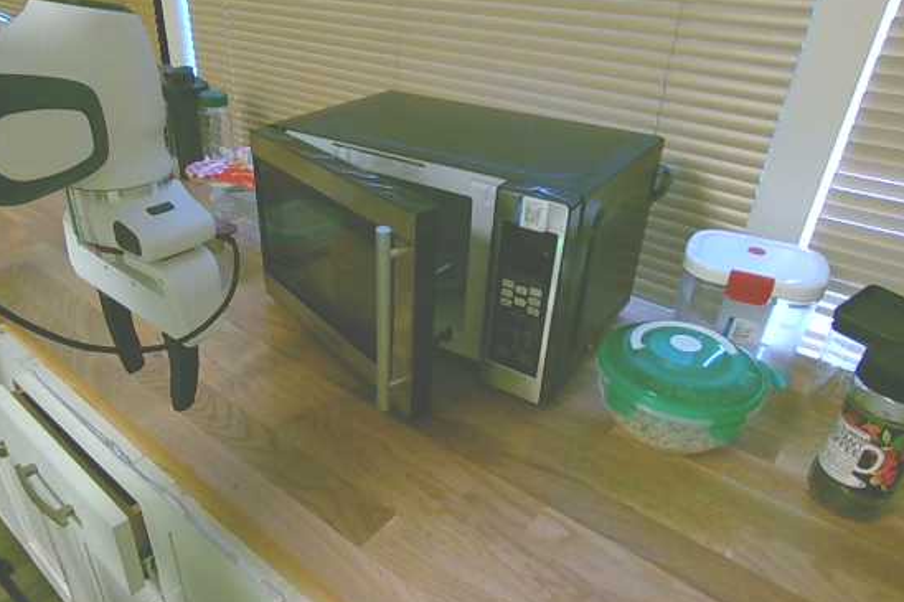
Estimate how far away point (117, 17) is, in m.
0.461
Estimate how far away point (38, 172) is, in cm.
43.3
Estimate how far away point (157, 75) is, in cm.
50.0
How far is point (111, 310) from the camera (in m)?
0.630
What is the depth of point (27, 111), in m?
0.415
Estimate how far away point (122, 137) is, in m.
0.487
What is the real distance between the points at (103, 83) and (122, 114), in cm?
2.5
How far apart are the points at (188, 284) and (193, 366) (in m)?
0.116
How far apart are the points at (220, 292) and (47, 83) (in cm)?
19.4
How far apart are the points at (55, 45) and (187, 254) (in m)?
0.169
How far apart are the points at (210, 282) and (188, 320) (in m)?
0.035
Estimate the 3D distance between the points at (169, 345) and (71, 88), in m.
0.227
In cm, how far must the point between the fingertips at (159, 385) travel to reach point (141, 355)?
4.2
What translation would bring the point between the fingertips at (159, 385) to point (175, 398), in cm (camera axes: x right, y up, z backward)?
2.9, -0.7, 4.1
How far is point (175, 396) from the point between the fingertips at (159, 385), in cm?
5.2
